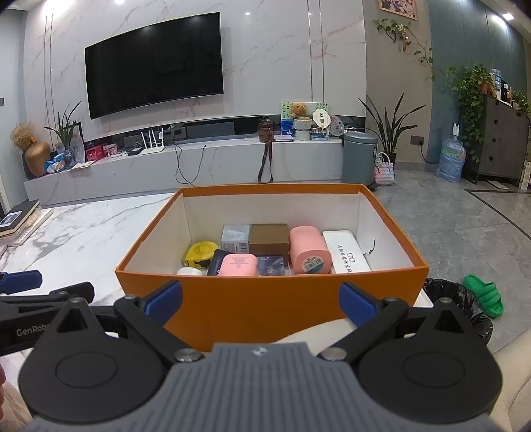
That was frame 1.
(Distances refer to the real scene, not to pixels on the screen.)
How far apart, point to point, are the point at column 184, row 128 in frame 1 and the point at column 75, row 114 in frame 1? 3.8 feet
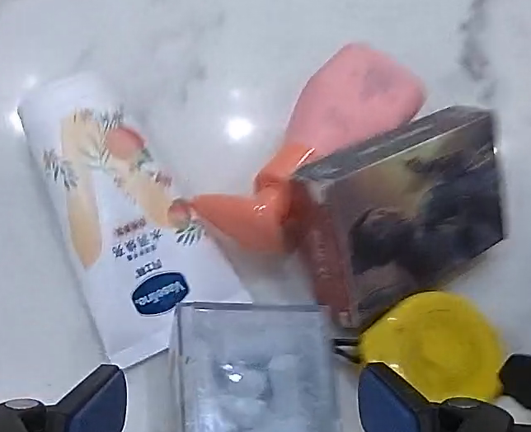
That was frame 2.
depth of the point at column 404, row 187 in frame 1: 5.8 feet
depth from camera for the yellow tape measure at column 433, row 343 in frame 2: 0.7 feet
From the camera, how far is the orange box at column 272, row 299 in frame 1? 0.7 feet
